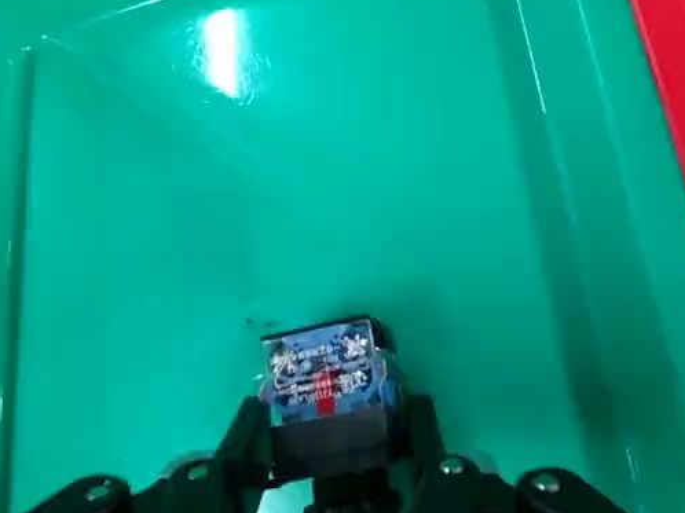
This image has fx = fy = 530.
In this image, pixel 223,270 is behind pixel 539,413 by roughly 1.6 inches.
